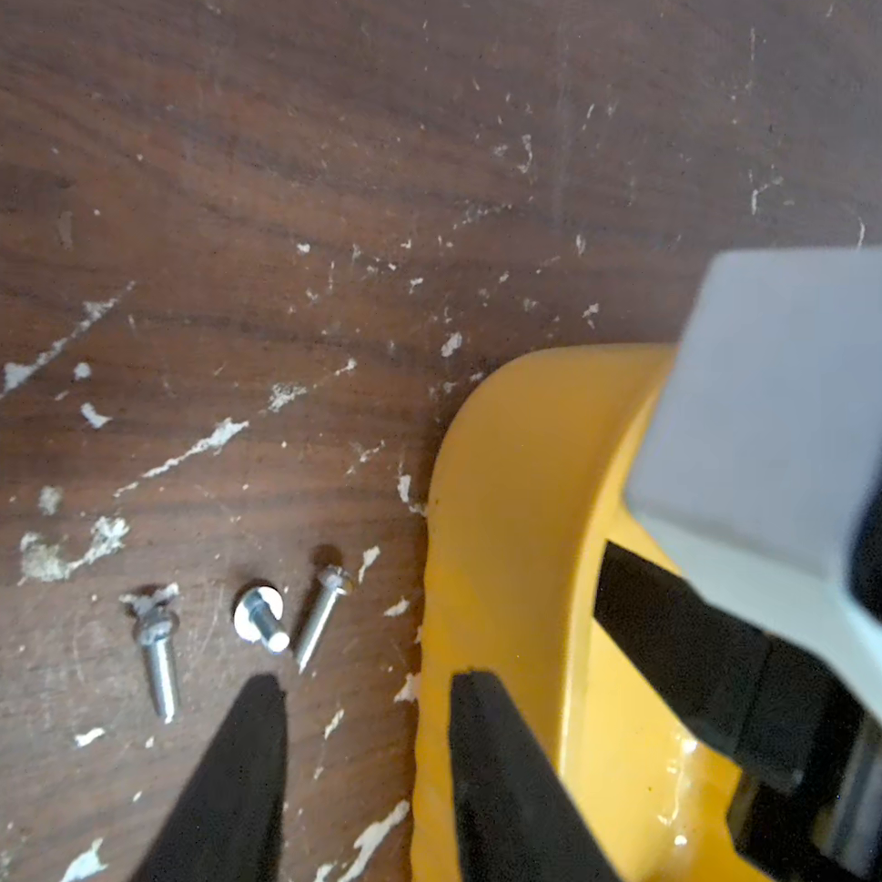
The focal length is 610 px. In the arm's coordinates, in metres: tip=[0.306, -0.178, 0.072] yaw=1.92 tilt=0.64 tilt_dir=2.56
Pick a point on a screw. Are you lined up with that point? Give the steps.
Screw: at (332, 579)
Spot straight below the gripper: (232, 562)
Offset right in the picture: about 0.024 m
Offset up in the picture: about -0.008 m
Picture right, in the arm's axes = (cos(yaw), sin(yaw)) = (cos(1.92), sin(1.92)) = (-0.342, 0.940)
Picture up, in the arm's axes = (-sin(yaw), cos(yaw)) = (-0.940, -0.342)
Move = offset right * picture right + offset up * picture up = 0.024 * (-0.342, 0.940) + (-0.008) * (-0.940, -0.342) = (-0.001, 0.025) m
New position = tip + move = (0.306, -0.178) + (-0.001, 0.025) = (0.305, -0.153) m
Length of the move = sqrt((-0.001)^2 + 0.025^2) = 0.025 m
Lined up (within 0.02 m)? 0.025 >= 0.02, so no
